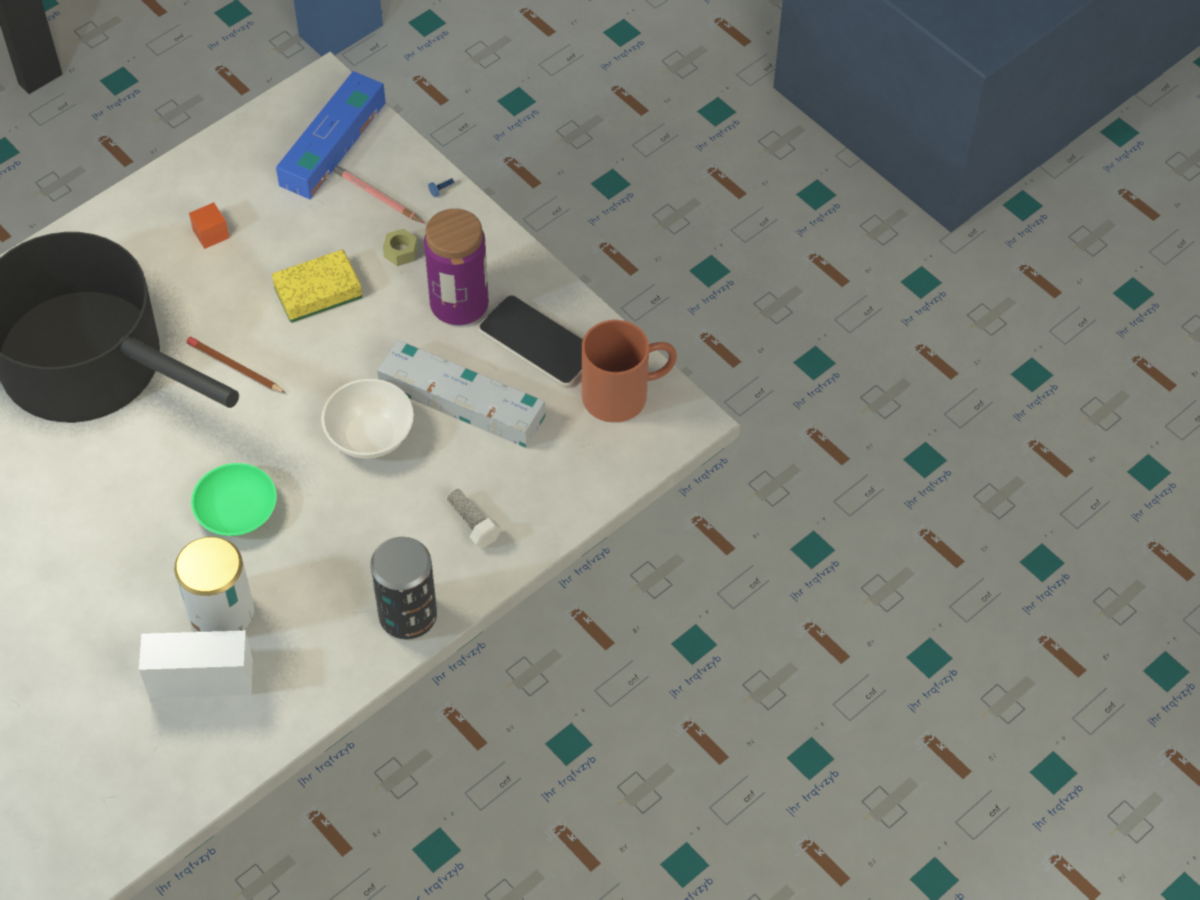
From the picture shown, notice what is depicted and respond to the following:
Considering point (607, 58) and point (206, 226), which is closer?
point (206, 226)

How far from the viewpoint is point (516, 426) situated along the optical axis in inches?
102.73

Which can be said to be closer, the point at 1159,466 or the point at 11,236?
the point at 1159,466

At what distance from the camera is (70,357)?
2694 mm

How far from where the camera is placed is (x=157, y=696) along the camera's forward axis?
2.450 metres

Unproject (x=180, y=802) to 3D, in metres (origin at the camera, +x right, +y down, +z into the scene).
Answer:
(-0.447, 0.376, 2.386)

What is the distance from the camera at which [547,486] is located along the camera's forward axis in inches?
102.57

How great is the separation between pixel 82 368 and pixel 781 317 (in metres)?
1.353

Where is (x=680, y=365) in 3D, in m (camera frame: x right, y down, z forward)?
(0.127, -0.133, 3.527)

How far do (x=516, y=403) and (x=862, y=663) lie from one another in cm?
86.1

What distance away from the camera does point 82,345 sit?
2.704m

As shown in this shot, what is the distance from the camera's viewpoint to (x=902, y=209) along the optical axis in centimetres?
370.2

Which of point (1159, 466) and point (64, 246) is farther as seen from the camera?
point (1159, 466)

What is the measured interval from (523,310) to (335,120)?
371mm

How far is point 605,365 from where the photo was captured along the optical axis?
268.3 centimetres

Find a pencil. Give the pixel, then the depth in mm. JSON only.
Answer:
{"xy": [233, 364], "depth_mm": 2684}

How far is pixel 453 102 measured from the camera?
3821mm

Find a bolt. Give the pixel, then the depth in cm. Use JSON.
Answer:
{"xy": [474, 519], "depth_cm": 255.4}

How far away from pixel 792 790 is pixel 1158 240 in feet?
3.855
